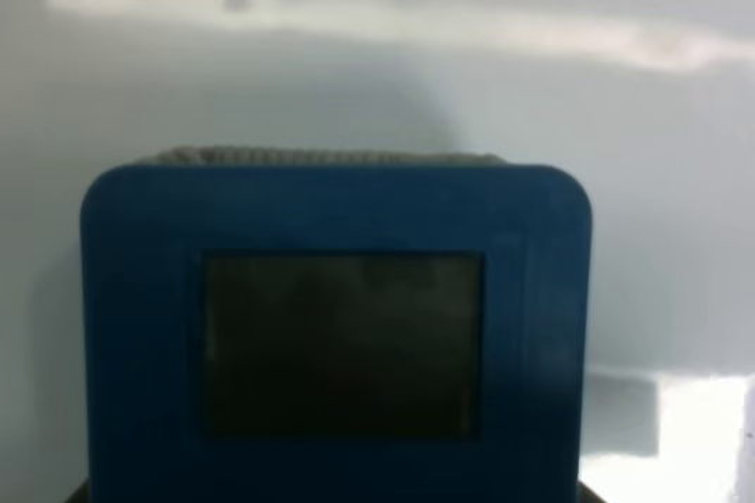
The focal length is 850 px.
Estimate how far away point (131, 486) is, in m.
0.10
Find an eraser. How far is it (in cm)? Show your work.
Pixel: (335, 424)
Opposite edges: (89, 413), (579, 413)
Size in pixels = 579 - 89 = 490 px
Real size ~ 5.7 cm
Distance = focal length * real size / size in pixels = 850 * 5.7 / 490 = 9.9 cm
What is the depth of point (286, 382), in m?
0.10
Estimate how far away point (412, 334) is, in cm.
9.7
